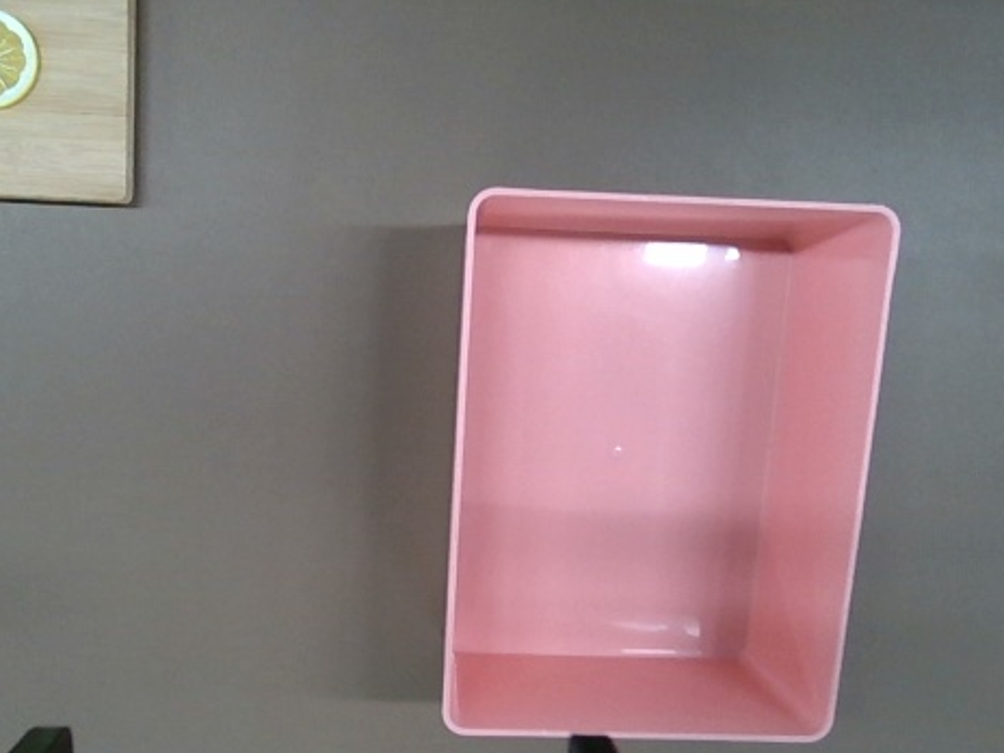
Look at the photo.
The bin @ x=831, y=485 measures 0.25 meters across.
